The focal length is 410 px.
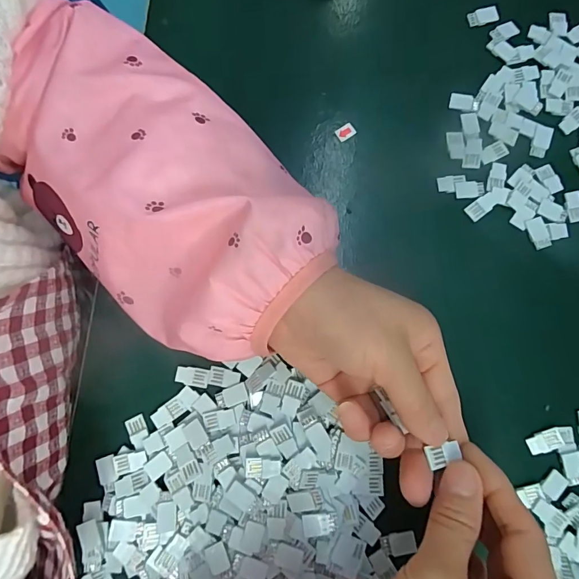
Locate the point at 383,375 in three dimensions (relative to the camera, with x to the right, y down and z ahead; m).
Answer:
(0.045, 0.040, 0.199)

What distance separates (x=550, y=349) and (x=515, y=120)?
162mm

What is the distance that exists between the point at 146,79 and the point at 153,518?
0.830 feet

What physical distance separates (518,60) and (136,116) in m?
0.275

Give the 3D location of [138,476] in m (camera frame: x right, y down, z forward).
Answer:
(-0.092, 0.113, 0.260)

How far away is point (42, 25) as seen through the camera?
208 mm

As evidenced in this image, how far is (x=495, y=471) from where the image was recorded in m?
0.213

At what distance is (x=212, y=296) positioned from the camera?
0.193m

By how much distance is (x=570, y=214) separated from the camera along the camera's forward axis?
278 millimetres

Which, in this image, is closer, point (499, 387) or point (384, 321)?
point (384, 321)

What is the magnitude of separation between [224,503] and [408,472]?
0.111 metres

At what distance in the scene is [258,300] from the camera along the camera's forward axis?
19.4 cm

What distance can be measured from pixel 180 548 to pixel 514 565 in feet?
0.576

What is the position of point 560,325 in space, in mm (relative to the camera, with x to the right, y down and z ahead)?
(183, 23, 278)

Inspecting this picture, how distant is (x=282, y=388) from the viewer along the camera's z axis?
26.1 centimetres

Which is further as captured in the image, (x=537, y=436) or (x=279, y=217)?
(x=537, y=436)

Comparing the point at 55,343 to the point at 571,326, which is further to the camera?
the point at 571,326

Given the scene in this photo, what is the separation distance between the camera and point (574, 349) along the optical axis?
27.6 centimetres

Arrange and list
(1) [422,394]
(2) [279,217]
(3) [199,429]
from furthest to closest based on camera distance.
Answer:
(3) [199,429]
(1) [422,394]
(2) [279,217]

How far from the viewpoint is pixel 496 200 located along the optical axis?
27.6cm

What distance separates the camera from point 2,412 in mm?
198

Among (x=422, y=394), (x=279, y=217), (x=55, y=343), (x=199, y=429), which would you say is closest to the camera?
(x=279, y=217)
